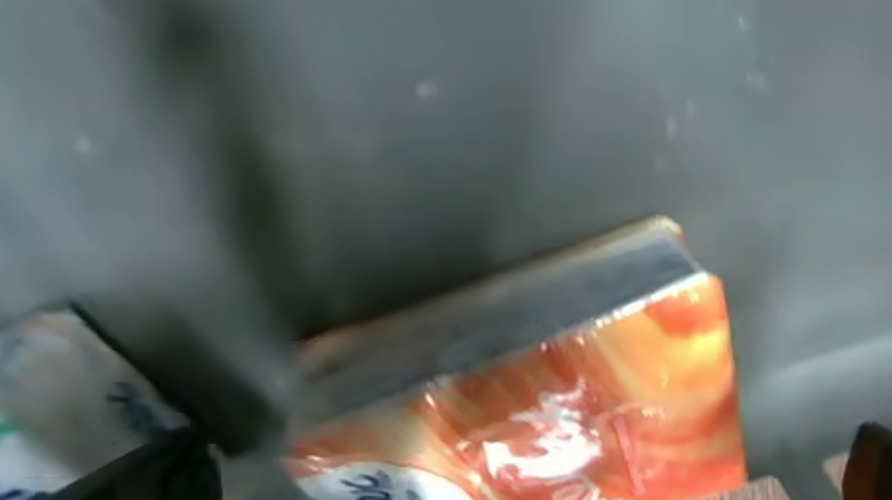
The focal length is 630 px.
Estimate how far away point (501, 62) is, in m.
0.099
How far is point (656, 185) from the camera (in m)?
0.114
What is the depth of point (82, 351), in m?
0.103
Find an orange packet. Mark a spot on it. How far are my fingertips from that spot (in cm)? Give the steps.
Where the fingertips would meet: pixel (526, 458), depth ≈ 9.5 cm
Orange packet: pixel (563, 400), depth ≈ 10.3 cm
Ahead = object depth - fingertip depth = 10.3 - 9.5 = 0.8 cm
Right of the fingertips ≈ 0.6 cm
Down from the fingertips ≈ -0.7 cm
Total distance = √(ahead² + right² + down²) = √(0.8² + 0.6² + (-0.7)²) = 1.2 cm
